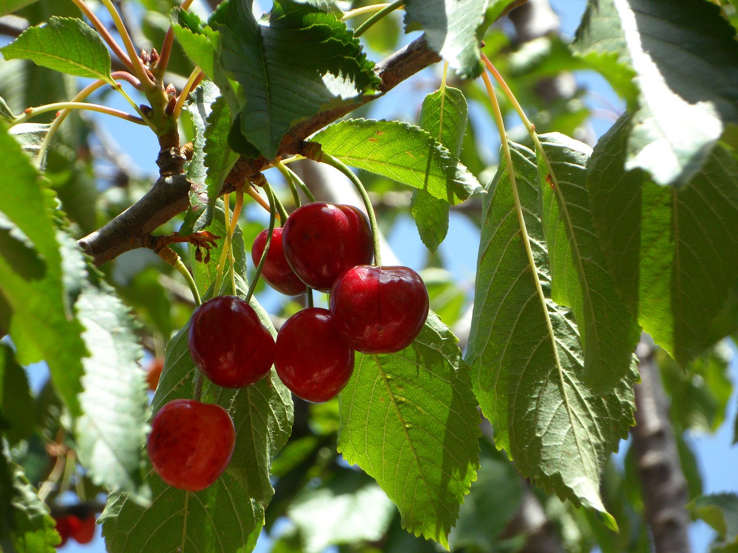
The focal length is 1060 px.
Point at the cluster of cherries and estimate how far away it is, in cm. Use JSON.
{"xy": [300, 337], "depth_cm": 24.5}
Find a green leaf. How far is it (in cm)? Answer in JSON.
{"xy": [537, 353], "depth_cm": 26.5}
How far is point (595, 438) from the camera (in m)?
0.259
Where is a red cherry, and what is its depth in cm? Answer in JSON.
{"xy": [379, 307], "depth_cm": 23.5}
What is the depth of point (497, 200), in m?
0.280
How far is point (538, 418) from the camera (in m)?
0.259
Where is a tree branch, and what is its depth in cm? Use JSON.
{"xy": [244, 168], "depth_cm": 25.2}
